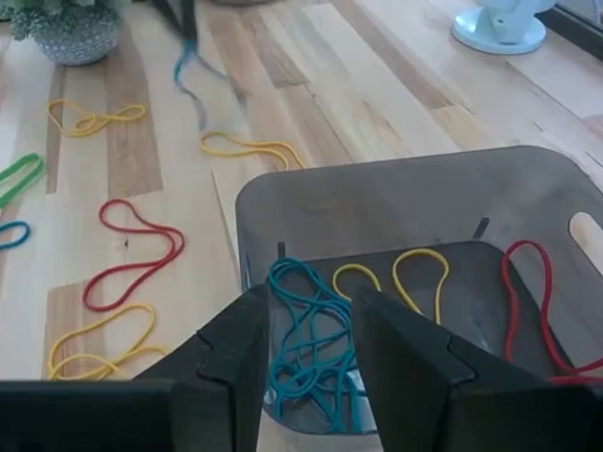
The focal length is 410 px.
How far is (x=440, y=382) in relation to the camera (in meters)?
0.063

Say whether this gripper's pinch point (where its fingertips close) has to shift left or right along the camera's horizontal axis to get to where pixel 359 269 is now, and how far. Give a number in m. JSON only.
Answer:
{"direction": "right", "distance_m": 0.037}

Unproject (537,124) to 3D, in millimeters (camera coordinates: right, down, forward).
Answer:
(223, -96, 402)

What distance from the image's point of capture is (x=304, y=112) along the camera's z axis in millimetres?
411

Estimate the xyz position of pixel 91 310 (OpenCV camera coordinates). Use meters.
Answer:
(-0.143, 0.058, 0.266)

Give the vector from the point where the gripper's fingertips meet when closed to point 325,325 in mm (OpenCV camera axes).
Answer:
(12, 44, 152)

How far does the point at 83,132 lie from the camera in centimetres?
38.6

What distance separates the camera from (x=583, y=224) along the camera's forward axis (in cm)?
23.9

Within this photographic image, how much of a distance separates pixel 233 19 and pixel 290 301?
43.5 cm

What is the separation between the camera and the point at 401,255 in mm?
295

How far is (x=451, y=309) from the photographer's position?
0.271 m

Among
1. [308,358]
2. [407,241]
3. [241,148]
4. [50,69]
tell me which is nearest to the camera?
[308,358]

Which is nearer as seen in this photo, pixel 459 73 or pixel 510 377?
pixel 510 377

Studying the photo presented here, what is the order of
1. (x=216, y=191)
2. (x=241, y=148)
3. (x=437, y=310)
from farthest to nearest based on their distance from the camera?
(x=241, y=148), (x=216, y=191), (x=437, y=310)

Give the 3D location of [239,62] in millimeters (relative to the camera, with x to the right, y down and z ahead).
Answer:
(-73, -191, 472)

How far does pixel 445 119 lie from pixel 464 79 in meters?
0.080

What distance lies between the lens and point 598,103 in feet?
1.394

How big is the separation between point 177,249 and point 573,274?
0.846 feet

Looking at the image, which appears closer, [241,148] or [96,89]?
[241,148]

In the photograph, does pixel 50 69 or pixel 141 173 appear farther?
pixel 50 69

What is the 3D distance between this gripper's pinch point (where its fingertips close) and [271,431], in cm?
14.9

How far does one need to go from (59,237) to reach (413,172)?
0.264m

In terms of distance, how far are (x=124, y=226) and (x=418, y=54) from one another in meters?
0.382

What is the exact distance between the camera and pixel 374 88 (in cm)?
43.9

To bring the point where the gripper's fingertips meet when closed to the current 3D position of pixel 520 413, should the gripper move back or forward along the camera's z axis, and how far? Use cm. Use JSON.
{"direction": "back", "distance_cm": 6.3}

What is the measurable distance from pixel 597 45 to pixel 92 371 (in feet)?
1.954

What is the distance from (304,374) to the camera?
0.240m
